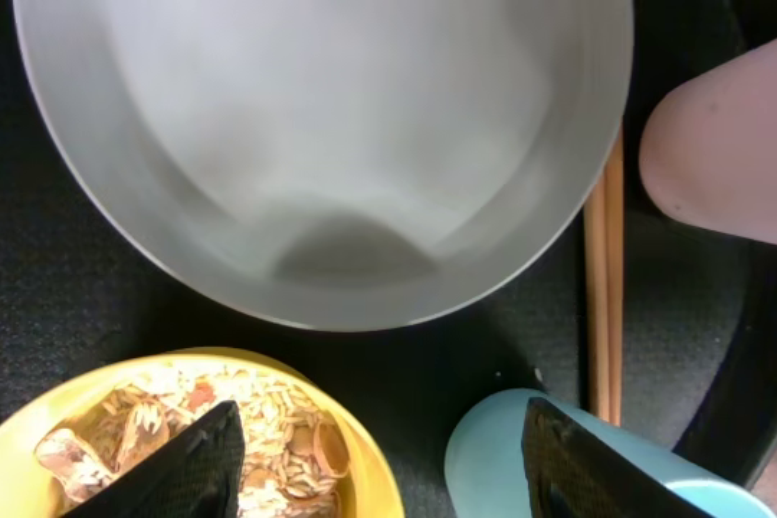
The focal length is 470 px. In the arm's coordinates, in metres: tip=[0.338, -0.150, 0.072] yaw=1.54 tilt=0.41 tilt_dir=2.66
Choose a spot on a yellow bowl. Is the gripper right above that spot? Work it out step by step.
Yellow bowl: pixel (12, 446)
Where the gripper would land: (343, 332)
Offset right in the image ≈ -0.088 m
Offset up in the image ≈ -0.016 m
Image right, in the arm's axes = (cos(yaw), sin(yaw)) = (cos(1.54), sin(1.54)) = (0.031, 1.000)
Image up, in the arm's axes = (-sin(yaw), cos(yaw)) = (-1.000, 0.031)
Move = offset right * image right + offset up * image up = -0.088 * (0.031, 1.000) + (-0.016) * (-1.000, 0.031) = (0.013, -0.088) m
New position = tip + move = (0.338, -0.150) + (0.013, -0.088) = (0.351, -0.238) m
Distance to move = sqrt(0.013^2 + (-0.088)^2) = 0.089 m
Lined up (within 0.02 m)? 0.089 >= 0.02, so no
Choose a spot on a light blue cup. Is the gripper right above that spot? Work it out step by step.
Light blue cup: pixel (502, 446)
Where the gripper would land: (343, 332)
Offset right in the image ≈ 0.049 m
Offset up in the image ≈ -0.032 m
Image right, in the arm's axes = (cos(yaw), sin(yaw)) = (cos(1.54), sin(1.54)) = (0.031, 1.000)
Image up, in the arm's axes = (-sin(yaw), cos(yaw)) = (-1.000, 0.031)
Move = offset right * image right + offset up * image up = 0.049 * (0.031, 1.000) + (-0.032) * (-1.000, 0.031) = (0.034, 0.048) m
New position = tip + move = (0.338, -0.150) + (0.034, 0.048) = (0.372, -0.102) m
Distance to move = sqrt(0.034^2 + 0.048^2) = 0.059 m
Lined up (within 0.02 m)? 0.059 >= 0.02, so no
